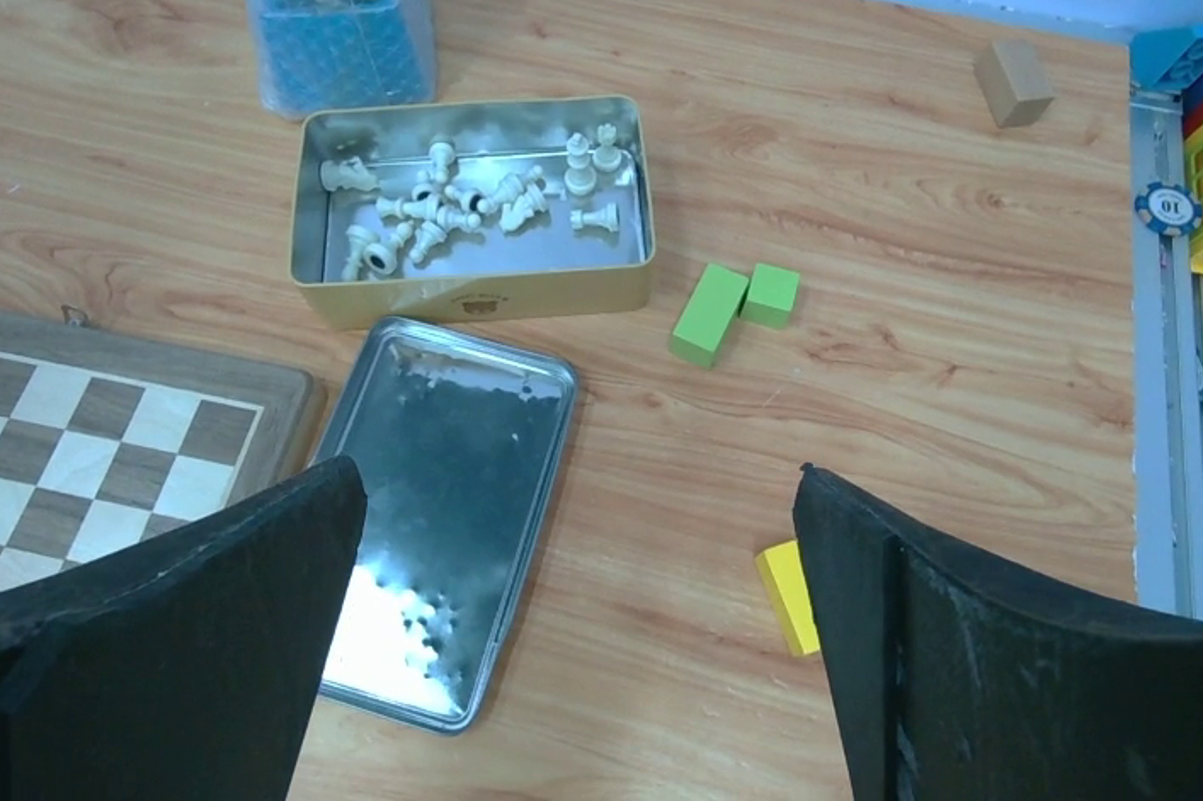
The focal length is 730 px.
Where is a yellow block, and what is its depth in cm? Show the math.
Location: (785, 594)
Opposite edges: (774, 545), (799, 656)
Size in the image = sqrt((799 - 774)^2 + (656 - 545)^2) = 114 px
Actual size ≈ 5.2 cm
Depth = focal length * actual size / size in the image = 730 * 5.2 / 114 = 33.3 cm
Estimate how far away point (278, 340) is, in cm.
41.2
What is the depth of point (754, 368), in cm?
40.9
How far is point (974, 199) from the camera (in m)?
0.452
